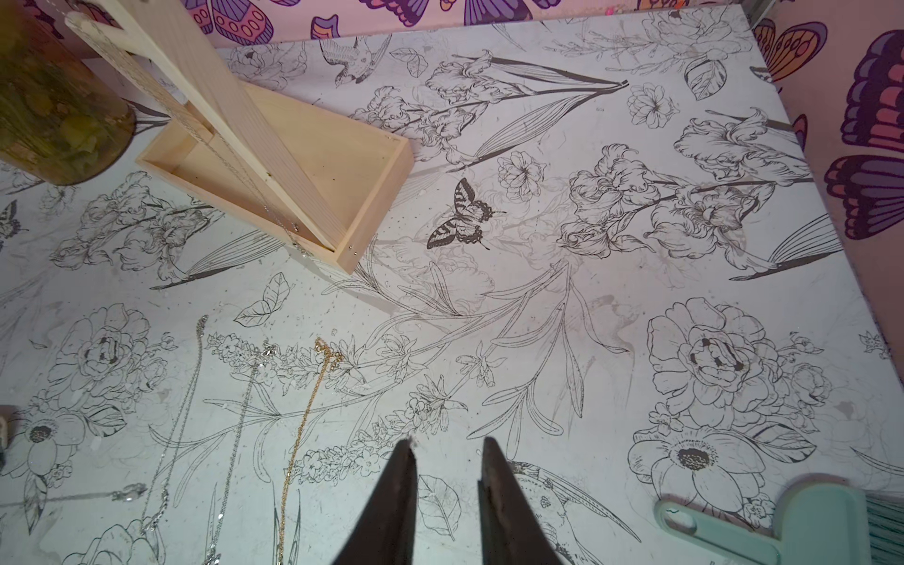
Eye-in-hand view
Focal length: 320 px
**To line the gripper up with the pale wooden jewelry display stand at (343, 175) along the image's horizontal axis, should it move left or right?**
left

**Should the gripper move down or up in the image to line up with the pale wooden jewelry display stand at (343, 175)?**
up

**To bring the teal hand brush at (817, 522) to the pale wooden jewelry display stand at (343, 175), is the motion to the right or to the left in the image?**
left

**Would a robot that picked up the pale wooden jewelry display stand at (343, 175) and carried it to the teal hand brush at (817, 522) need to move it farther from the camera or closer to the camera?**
closer

